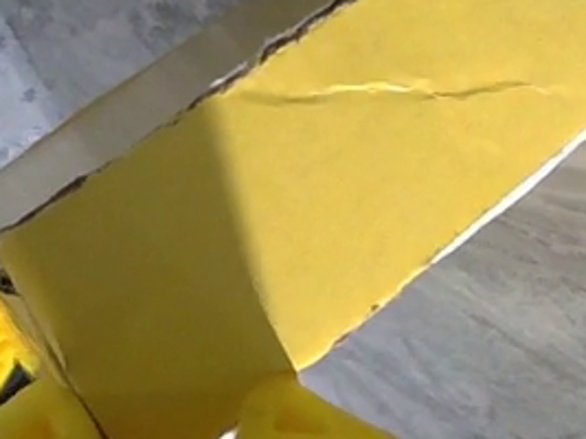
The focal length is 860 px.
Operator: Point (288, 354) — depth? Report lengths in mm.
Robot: ~99 millimeters
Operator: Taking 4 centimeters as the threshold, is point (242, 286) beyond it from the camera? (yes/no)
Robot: yes
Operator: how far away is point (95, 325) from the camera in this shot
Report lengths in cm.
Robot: ~8.8 centimeters
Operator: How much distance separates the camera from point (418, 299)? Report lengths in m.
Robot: ~0.346 meters
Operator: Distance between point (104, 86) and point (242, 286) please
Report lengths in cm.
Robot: ~47.6 centimeters
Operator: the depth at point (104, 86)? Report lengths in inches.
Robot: ~21.5 inches
